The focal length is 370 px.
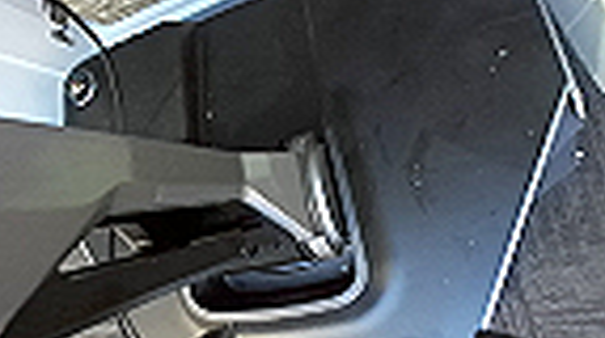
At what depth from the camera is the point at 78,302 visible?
13.1 centimetres

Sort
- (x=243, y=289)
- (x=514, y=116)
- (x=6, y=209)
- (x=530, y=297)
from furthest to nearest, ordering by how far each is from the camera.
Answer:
(x=530, y=297) > (x=243, y=289) > (x=514, y=116) > (x=6, y=209)

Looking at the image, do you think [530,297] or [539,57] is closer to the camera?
[539,57]

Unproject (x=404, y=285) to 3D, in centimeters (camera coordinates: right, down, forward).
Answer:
(10.1, 11.6, 37.0)

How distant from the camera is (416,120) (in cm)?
39.1

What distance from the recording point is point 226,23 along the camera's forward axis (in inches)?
21.48

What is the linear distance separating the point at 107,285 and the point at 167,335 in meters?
0.350

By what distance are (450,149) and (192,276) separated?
28.4 centimetres

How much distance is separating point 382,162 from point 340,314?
16.5cm

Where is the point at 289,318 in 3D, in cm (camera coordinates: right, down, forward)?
(-1.4, 16.2, 39.7)

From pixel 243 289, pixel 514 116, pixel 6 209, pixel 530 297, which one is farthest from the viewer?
pixel 530 297

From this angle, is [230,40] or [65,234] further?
[230,40]

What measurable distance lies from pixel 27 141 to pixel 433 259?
0.344 m

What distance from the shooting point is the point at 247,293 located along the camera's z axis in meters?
0.452

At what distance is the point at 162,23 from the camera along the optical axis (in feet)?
1.744

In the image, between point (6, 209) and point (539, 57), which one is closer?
point (6, 209)

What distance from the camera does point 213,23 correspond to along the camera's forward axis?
1.819ft

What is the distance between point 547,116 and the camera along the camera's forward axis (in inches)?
13.87

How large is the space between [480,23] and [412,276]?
26.8cm

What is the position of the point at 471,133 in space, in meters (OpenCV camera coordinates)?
(0.168, -0.036, 0.371)

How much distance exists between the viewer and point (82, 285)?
134 millimetres

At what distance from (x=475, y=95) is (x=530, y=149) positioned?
7.3 cm

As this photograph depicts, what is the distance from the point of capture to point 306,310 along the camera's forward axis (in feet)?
1.217
